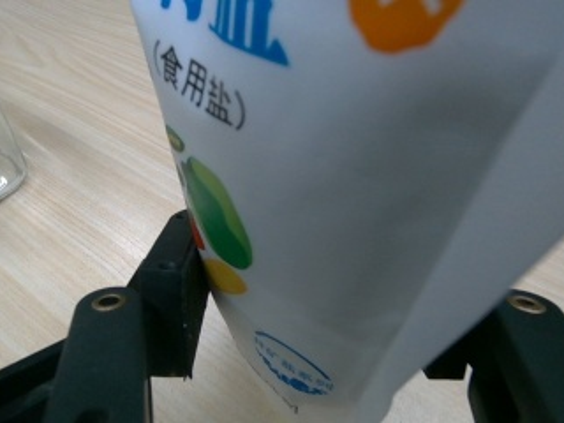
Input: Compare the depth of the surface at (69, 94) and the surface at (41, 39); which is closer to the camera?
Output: the surface at (69, 94)
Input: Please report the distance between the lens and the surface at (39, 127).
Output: ~246 millimeters
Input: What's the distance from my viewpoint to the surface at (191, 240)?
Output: ~83 millimeters
